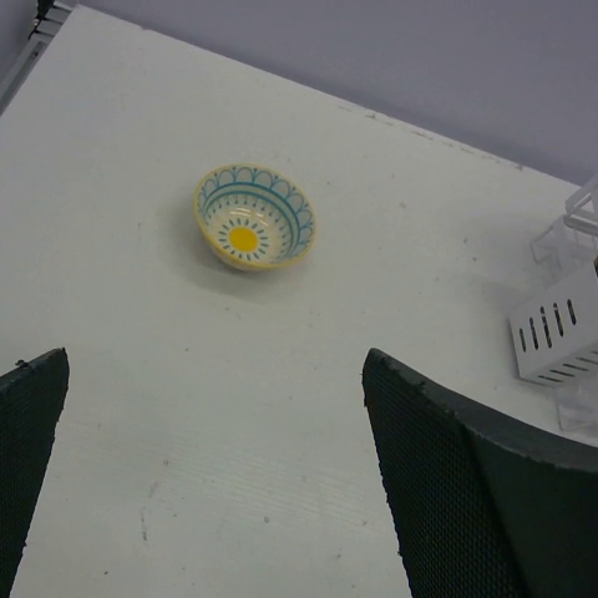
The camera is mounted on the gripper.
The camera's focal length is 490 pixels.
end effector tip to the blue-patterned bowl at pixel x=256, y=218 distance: 38.6 cm
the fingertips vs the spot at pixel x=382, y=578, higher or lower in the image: higher
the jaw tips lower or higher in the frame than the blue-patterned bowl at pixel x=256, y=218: lower
